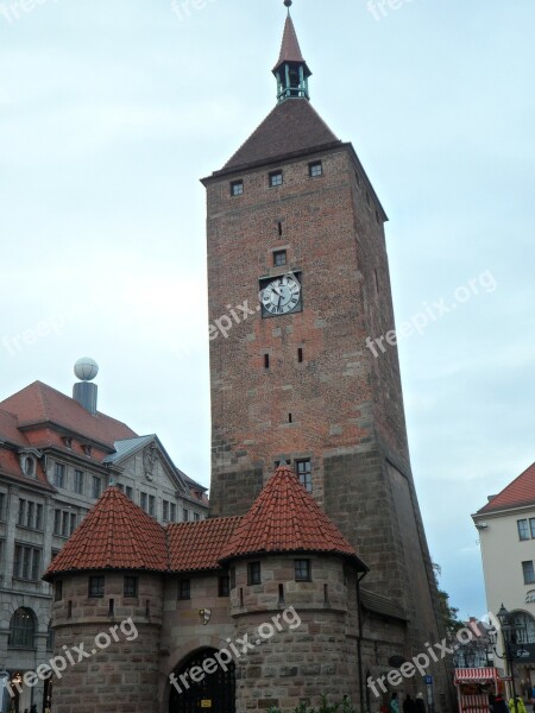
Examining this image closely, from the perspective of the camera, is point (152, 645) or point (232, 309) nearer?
point (152, 645)

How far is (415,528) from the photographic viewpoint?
1344 inches

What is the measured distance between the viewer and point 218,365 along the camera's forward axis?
3388 cm

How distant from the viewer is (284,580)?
21.9 m

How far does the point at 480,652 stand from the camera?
7744cm

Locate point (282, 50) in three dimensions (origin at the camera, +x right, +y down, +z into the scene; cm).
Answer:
(74, -1525, 4275)

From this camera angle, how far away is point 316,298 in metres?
33.0

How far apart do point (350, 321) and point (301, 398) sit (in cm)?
346

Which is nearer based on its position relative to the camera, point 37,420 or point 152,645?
point 152,645

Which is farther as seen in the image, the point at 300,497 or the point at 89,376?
the point at 89,376

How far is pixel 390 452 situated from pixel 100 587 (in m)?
13.2

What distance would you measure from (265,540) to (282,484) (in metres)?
2.43

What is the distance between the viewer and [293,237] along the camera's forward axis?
34344 mm

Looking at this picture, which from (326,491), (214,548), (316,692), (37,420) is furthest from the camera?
(37,420)

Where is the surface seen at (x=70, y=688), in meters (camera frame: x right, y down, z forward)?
(-5.10, 8.62, 22.25)

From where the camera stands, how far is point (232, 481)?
105 feet

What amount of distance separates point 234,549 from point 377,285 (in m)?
16.8

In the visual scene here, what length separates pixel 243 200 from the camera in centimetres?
3603

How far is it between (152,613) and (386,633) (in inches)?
293

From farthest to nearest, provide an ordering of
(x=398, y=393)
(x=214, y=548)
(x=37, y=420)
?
1. (x=37, y=420)
2. (x=398, y=393)
3. (x=214, y=548)

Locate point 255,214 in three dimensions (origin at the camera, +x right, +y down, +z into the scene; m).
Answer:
(-0.52, -5.88, 35.50)

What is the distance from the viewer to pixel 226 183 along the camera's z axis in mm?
36688

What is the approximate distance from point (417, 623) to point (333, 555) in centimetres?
863
